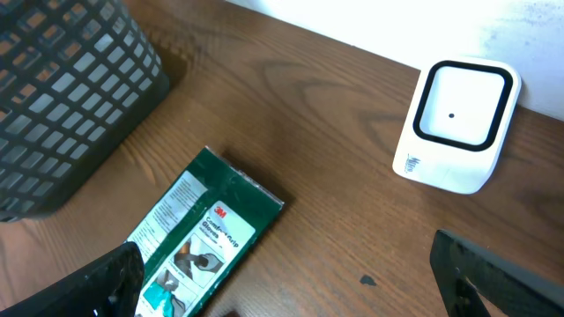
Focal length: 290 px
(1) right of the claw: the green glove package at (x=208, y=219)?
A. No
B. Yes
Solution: A.
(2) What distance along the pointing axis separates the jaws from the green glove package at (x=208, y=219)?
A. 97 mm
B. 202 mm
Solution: B.
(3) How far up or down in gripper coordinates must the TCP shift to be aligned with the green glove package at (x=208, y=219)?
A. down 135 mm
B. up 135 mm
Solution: A.
